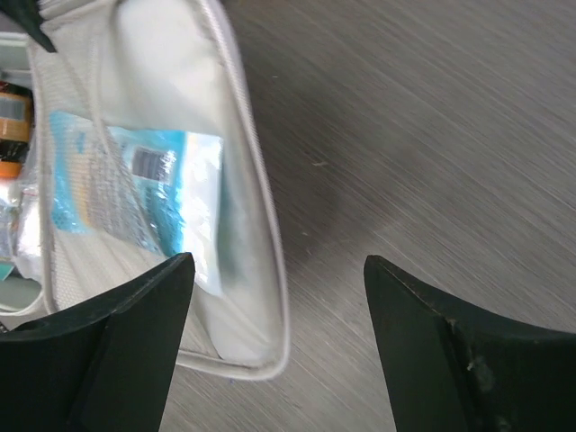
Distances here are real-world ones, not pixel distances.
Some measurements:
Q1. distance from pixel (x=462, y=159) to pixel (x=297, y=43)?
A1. around 200 millimetres

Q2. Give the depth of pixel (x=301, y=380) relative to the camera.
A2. around 368 millimetres

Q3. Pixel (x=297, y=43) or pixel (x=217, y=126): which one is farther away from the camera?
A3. pixel (x=297, y=43)

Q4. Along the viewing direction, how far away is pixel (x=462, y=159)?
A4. around 335 millimetres

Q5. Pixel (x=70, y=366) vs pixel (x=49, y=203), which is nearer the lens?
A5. pixel (x=70, y=366)

